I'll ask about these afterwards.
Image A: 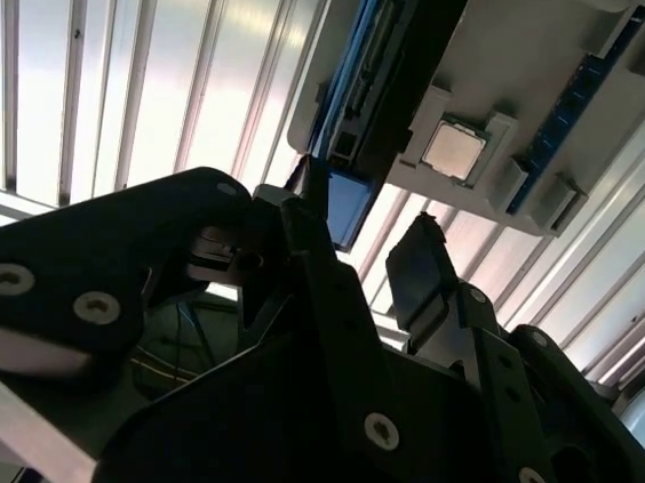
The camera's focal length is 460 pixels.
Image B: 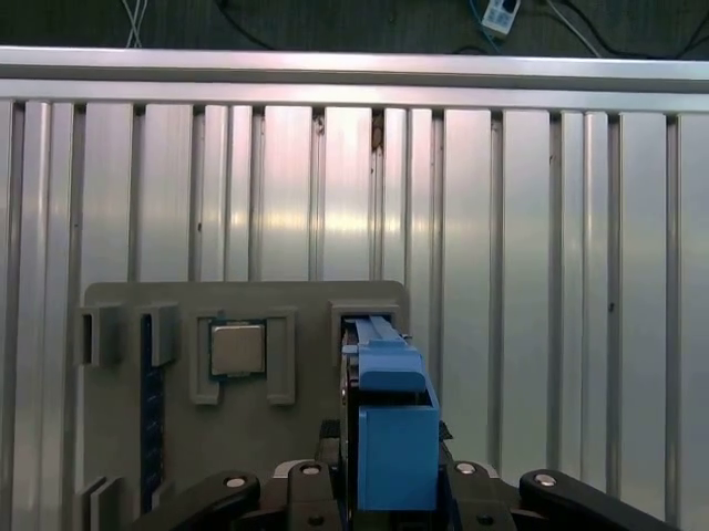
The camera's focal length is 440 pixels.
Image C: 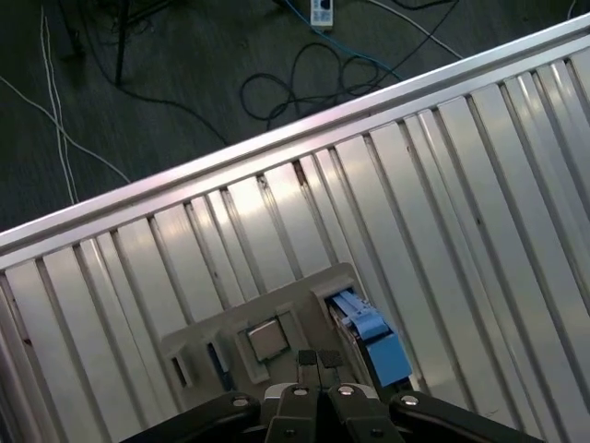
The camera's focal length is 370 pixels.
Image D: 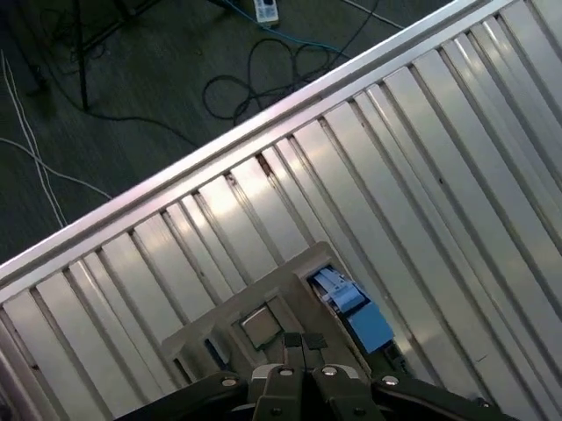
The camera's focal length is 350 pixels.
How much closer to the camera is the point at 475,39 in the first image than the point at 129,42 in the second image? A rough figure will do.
88 cm
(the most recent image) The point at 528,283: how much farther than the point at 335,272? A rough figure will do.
7 cm
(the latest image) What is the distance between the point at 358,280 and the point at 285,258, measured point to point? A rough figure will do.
8 cm
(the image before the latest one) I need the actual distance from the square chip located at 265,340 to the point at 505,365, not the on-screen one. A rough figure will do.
26 cm
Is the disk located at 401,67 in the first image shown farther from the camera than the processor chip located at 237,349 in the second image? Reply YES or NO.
NO
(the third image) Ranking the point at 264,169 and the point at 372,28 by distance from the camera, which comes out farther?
the point at 372,28
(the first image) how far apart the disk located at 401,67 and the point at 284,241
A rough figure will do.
7 cm
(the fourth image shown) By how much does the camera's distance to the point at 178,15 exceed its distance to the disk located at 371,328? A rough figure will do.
101 cm
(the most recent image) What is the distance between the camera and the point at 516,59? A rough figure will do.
40 cm
